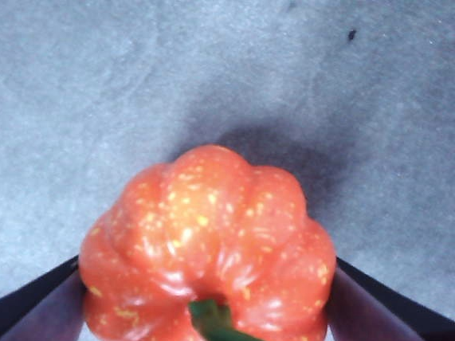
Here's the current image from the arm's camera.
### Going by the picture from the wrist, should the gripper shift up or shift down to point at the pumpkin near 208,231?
Up, in the image.

